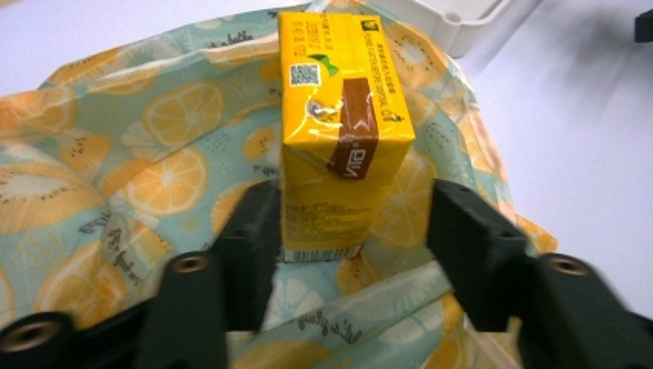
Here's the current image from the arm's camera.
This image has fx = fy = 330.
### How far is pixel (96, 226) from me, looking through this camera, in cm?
around 13 cm

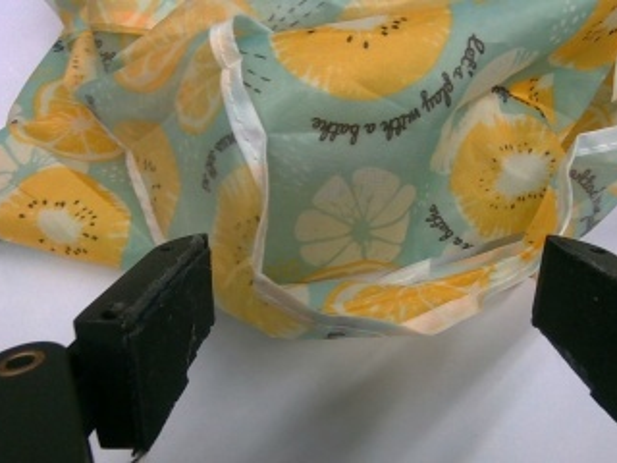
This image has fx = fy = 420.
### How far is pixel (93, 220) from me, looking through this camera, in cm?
around 15 cm

